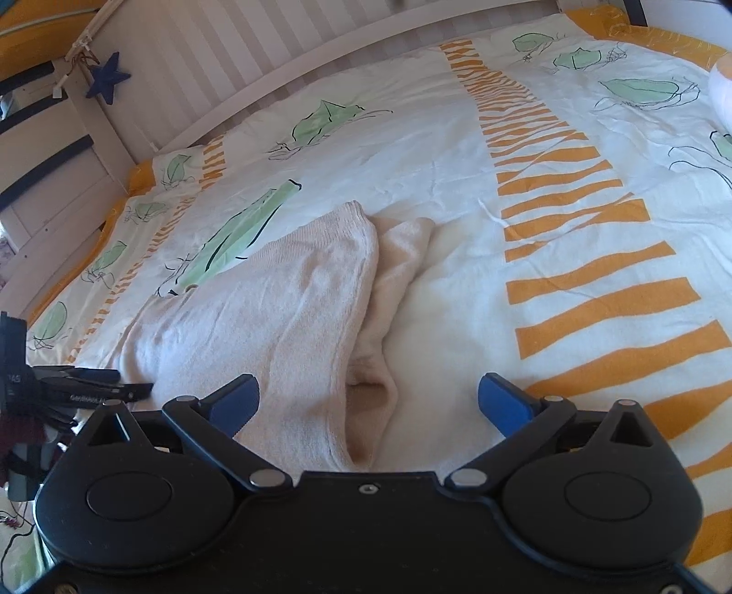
Point (163, 309) vs point (111, 388), which is nearer the lens?
a) point (111, 388)
b) point (163, 309)
-> a)
From where this photo was taken, how far away is point (275, 53)?
a) 1813 millimeters
b) 938 millimeters
-> b)
Can you tell if point (612, 433) is closer to the camera than point (344, 258)?
a) Yes
b) No
-> a)
What distance is point (663, 303) from the camera at?
a) 113 millimeters
b) 71 millimeters
c) 45 millimeters
d) 28 millimeters
-> a)
